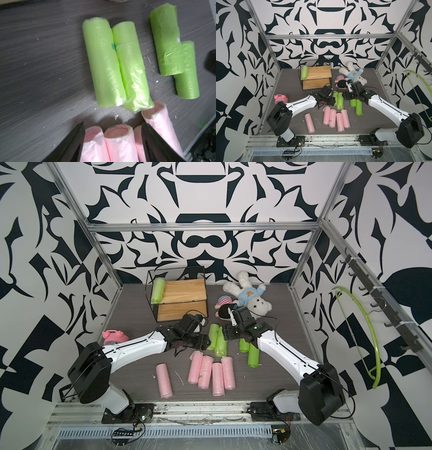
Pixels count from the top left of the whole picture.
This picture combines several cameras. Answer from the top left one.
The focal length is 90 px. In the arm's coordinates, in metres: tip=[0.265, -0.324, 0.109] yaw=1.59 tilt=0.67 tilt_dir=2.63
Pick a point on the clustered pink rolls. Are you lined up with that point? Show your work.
Clustered pink rolls: at (118, 143)
Spot straight below the gripper: (94, 110)
Gap right in the image ≈ 0.031 m
Gap up in the image ≈ -0.043 m
Image right, in the arm's axes = (cos(yaw), sin(yaw)) = (cos(1.59), sin(1.59)) = (-0.019, 1.000)
Image up, in the arm's axes = (-sin(yaw), cos(yaw)) = (-1.000, -0.019)
Move = gap right × image right + gap up × image up = 0.031 × (-0.019, 1.000) + (-0.043) × (-1.000, -0.019) = (0.042, 0.032) m
Target = tip + move = (0.265, -0.324) + (0.042, 0.032) = (0.307, -0.292) m
Distance to move = √(0.042² + 0.032²) = 0.053 m
Lined up (within 0.02 m)? 0.053 ≥ 0.02, so no
